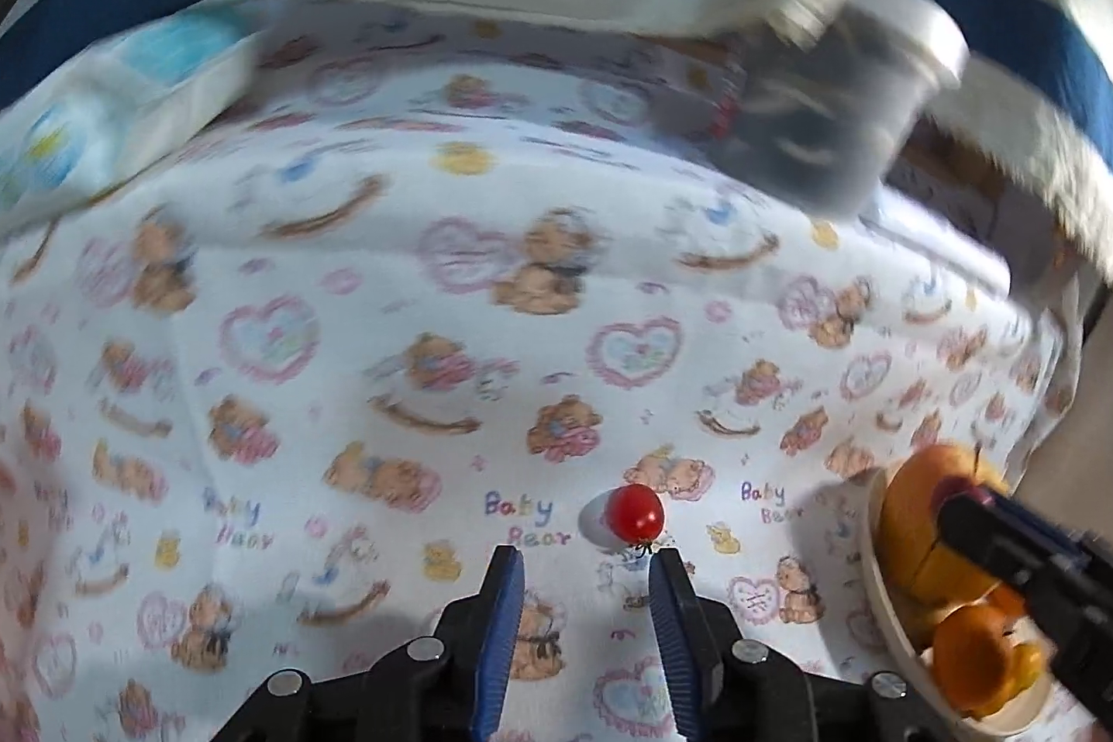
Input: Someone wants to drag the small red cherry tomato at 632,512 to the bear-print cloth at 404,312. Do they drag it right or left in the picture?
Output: Left.
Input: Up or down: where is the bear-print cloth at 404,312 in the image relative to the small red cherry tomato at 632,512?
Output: Up.
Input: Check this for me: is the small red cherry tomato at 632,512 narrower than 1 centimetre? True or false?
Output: False.
